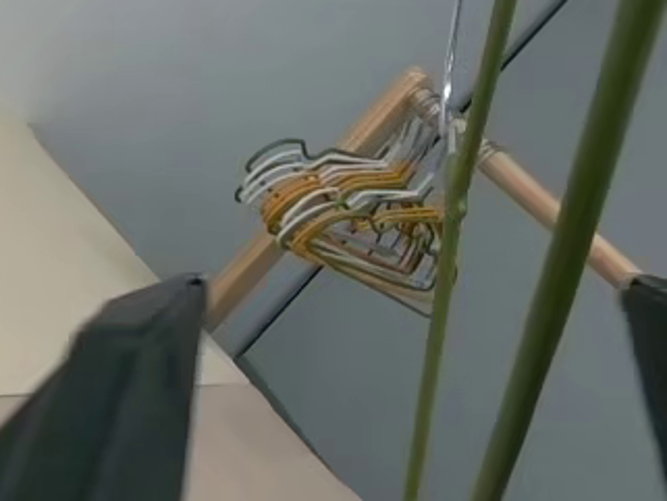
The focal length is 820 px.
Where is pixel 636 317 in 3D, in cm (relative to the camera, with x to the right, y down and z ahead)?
(3.7, 0.8, 9.8)

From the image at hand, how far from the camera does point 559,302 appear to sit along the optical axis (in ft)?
0.315

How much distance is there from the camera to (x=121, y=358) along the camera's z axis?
0.247 ft

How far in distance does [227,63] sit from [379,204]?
35.6 centimetres

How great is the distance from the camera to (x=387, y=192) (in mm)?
747

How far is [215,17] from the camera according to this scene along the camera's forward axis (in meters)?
0.910

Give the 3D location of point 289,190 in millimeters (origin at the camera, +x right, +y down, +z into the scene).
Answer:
(-35, -50, 673)

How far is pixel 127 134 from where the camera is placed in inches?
37.15

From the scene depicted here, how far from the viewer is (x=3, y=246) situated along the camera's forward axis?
1.929ft

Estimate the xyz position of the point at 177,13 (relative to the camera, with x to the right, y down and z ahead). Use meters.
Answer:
(-0.164, -0.251, 0.866)

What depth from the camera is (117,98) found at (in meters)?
0.890

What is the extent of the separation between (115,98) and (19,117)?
0.358ft

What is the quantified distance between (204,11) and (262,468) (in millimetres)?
516

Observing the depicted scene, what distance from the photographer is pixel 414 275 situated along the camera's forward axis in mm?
830

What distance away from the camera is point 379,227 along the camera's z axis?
72.0 centimetres

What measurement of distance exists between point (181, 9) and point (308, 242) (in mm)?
350

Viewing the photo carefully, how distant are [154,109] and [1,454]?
2.992 feet

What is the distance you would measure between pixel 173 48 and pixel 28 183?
0.249 m
